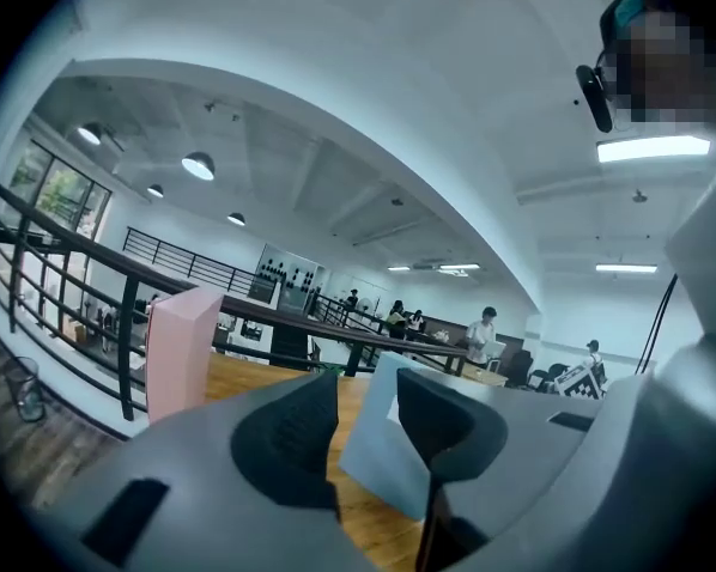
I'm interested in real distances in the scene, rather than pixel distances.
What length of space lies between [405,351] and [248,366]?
3.253ft

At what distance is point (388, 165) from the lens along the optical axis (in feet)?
3.67

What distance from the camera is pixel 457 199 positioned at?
1347 mm

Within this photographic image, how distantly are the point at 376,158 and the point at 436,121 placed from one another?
0.91 meters

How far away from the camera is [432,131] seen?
1.22 m

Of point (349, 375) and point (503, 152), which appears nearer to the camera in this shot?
point (349, 375)

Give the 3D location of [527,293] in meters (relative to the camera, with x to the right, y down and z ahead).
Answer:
(2.944, 0.150, 2.443)

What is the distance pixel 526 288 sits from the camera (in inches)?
92.77

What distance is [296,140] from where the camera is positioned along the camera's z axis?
8.734 ft

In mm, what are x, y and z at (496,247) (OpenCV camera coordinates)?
(1563, -438, 1717)

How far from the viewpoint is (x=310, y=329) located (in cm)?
91.8

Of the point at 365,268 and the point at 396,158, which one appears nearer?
the point at 396,158

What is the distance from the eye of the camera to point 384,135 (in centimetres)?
98.4

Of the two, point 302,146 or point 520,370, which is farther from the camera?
point 520,370

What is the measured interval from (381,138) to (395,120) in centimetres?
28.8

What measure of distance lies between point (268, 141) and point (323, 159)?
3.859 feet

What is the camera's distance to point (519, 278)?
84.23 inches
